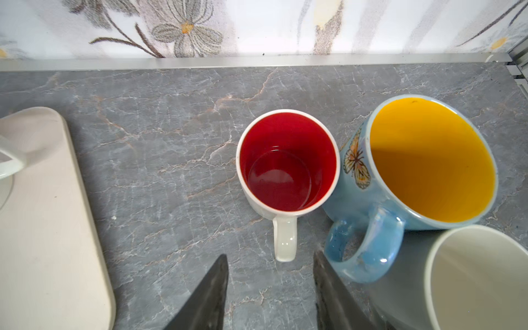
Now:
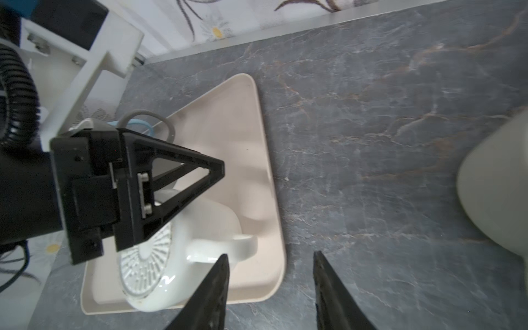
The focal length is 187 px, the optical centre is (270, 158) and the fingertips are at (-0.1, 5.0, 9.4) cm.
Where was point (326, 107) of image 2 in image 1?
[153, 141]
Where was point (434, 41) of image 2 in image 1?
[227, 92]
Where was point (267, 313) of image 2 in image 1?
out of view
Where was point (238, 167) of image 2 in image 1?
[40, 223]
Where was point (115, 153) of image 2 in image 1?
out of view
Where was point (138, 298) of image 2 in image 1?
out of view
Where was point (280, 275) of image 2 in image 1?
[107, 326]
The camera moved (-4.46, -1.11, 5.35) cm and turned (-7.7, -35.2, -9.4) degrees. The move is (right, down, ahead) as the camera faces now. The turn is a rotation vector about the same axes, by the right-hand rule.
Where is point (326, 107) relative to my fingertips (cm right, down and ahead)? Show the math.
Same point in image 1: (153, 141)
Lens distortion: small
Without the rotation = (153, 141) rotated by (7.7, 35.2, 9.4) degrees = (285, 111)
Shift in x = 285 − 326 = -41 px
Pixels from centre = 285 − 270 = 15 px
Depth = (focal length × move right − pixels from centre × move ahead) ÷ shift = (187 × (-4.46) − 15 × 5.35) ÷ (-41) = (-834.02 − 80.25) ÷ (-41) = -914.27 ÷ (-41) = 22.3 cm
Right of the camera ≈ 6.7 cm
Down from the camera ≈ -5.7 cm
From the fingertips = (right, down, depth) − fingertips = (6.7, -5.7, 22.3) − (-0.1, 5.0, 9.4) = (6.8, -10.7, 12.9) cm
Between the fingers? no
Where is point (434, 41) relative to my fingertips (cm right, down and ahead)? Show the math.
Same point in image 1: (227, 92)
Lens distortion: small
Without the rotation = (227, 92) rotated by (7.7, 35.2, 9.4) degrees = (363, 59)
Shift in x = 363 − 434 = -71 px
Pixels from centre = 363 − 270 = 93 px
Depth = (focal length × move right − pixels from centre × move ahead) ÷ shift = (187 × (-4.46) − 93 × 5.35) ÷ (-71) = (-834.02 − 497.55) ÷ (-71) = -1331.57 ÷ (-71) = 18.8 cm
Right of the camera ≈ 16.6 cm
Down from the camera ≈ -11.2 cm
From the fingertips = (right, down, depth) − fingertips = (16.6, -11.2, 18.8) − (-0.1, 5.0, 9.4) = (16.7, -16.2, 9.4) cm
Between the fingers? no
